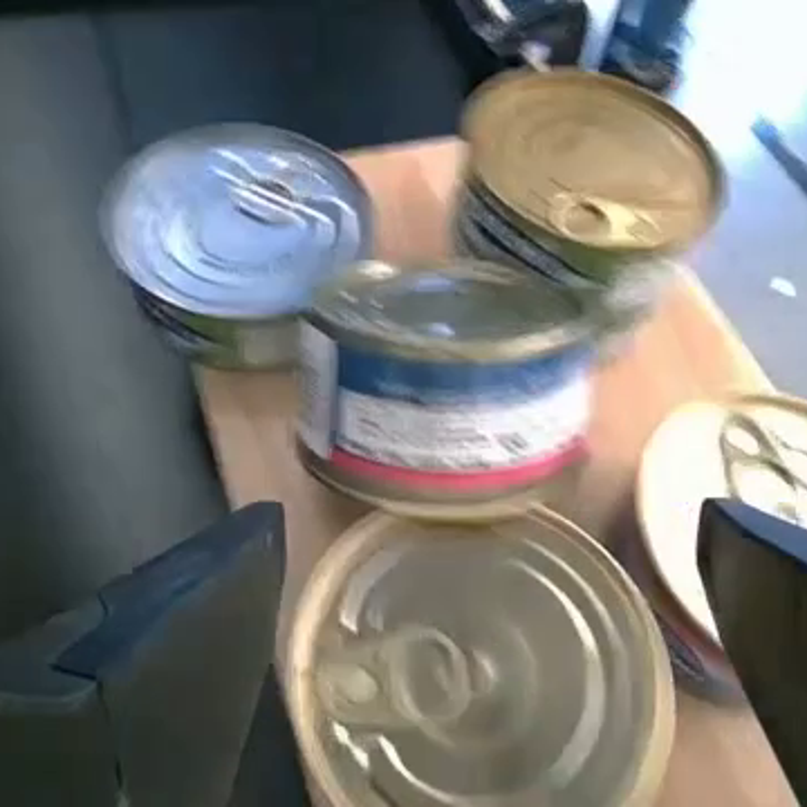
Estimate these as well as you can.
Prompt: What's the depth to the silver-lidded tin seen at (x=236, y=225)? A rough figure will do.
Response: Approx. 24 cm

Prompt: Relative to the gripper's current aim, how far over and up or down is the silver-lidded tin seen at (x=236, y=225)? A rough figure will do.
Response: 8 cm left and 3 cm up

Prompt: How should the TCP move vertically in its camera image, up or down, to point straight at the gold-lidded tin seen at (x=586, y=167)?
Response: Up

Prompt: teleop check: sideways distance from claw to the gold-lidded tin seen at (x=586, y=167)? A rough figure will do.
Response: 4 cm right

